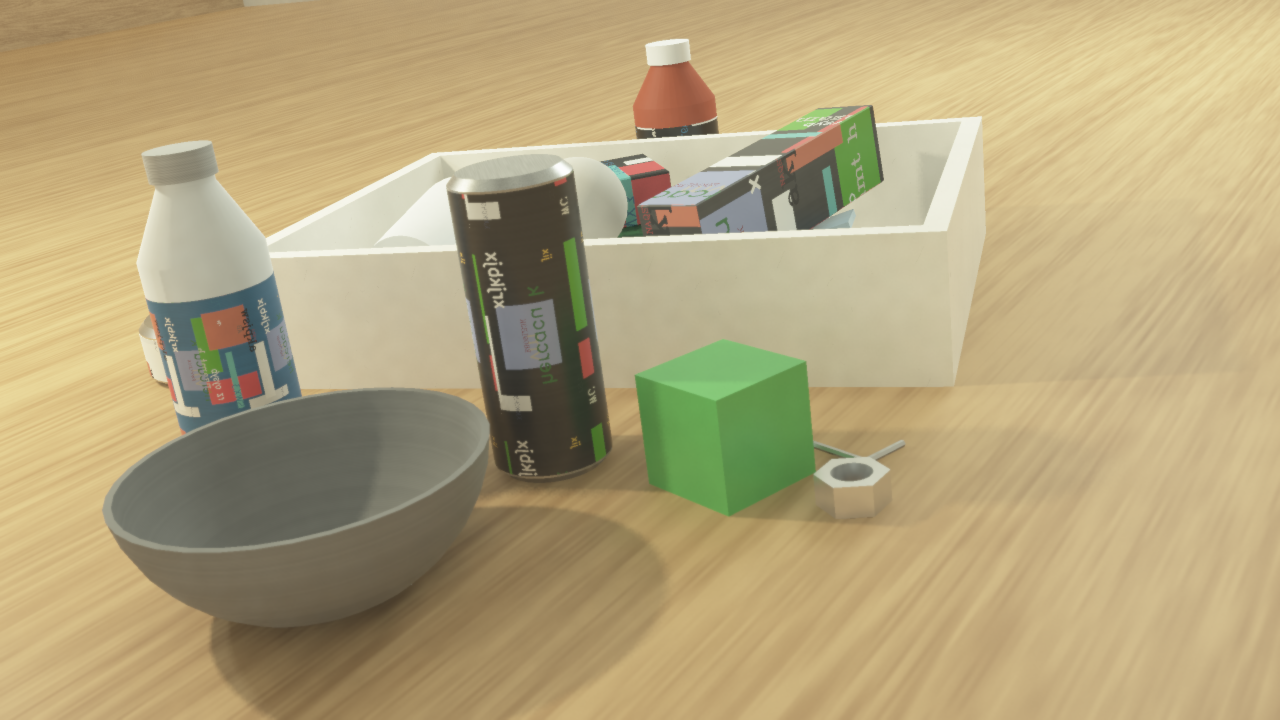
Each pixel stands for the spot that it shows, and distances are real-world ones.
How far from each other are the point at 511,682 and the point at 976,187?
1.514 feet

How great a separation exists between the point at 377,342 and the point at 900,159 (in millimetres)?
352

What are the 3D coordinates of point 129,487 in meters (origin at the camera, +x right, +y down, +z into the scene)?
(-0.192, 0.048, 0.492)

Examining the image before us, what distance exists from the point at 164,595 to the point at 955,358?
36.4 cm

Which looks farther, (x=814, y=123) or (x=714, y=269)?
(x=814, y=123)

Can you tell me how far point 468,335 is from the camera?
2.221 ft

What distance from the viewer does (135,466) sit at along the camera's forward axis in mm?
501

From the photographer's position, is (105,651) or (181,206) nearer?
(105,651)

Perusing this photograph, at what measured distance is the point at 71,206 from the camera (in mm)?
1337

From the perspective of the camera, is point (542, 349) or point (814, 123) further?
point (814, 123)

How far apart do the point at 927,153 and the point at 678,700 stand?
1.664ft

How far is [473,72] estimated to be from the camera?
1.981m

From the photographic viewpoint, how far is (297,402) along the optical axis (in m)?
0.550

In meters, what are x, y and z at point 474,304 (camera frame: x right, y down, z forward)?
(-0.069, -0.023, 0.545)

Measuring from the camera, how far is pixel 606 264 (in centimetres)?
64.0

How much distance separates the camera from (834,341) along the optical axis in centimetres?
61.9

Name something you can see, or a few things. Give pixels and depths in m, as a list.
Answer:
- cube (726,425): 0.505 m
- bowl (301,494): 0.545 m

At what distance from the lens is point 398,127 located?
1562 millimetres
